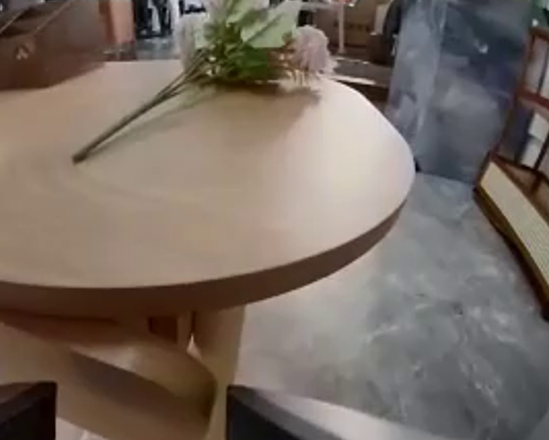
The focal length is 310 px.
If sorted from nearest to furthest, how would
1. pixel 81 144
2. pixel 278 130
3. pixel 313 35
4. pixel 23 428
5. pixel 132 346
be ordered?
pixel 23 428
pixel 132 346
pixel 81 144
pixel 278 130
pixel 313 35

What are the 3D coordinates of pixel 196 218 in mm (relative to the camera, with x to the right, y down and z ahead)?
(-27, 0, 109)

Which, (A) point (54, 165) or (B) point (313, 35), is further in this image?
(B) point (313, 35)

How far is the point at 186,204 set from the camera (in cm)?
11.6

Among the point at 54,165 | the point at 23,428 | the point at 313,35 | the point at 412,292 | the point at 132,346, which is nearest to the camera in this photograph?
the point at 23,428

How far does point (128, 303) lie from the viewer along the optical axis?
80 mm

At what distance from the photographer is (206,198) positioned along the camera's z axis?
122mm

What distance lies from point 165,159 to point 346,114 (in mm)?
164

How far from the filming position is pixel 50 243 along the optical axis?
0.274 ft

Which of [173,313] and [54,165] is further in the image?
[54,165]

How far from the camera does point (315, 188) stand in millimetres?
143

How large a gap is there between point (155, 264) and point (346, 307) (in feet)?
2.167

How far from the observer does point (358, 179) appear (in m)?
0.157

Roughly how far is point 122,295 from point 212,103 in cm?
20.0

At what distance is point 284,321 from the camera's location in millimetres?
630

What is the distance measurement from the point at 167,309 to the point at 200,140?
0.113m

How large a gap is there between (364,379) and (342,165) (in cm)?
51.8

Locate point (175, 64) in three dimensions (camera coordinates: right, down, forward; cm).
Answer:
(-12.7, -22.7, 40.8)

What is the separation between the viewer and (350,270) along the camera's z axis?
0.801 meters

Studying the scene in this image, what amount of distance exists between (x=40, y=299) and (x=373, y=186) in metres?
0.146

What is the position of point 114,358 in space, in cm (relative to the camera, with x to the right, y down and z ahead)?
(-5.0, 4.8, 8.8)

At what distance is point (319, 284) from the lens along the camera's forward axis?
0.737 metres

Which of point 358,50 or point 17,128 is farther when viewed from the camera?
point 358,50
